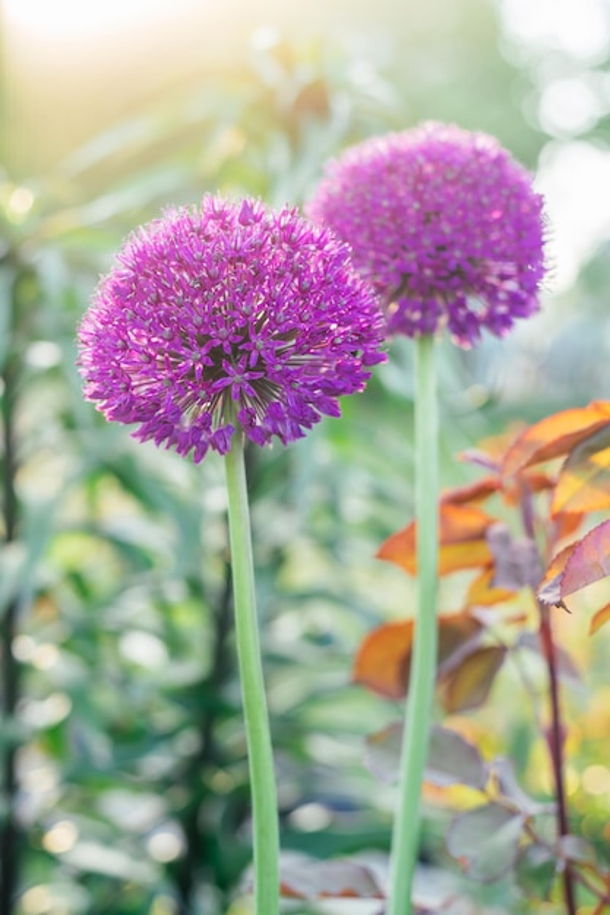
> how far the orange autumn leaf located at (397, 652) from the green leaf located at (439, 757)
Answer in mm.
approximately 50 mm
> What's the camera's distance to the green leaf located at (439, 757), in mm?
approximately 665 mm
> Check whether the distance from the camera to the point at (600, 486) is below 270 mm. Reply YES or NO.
NO
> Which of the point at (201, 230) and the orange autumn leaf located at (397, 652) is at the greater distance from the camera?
the orange autumn leaf located at (397, 652)
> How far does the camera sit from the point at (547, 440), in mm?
approximately 617 mm
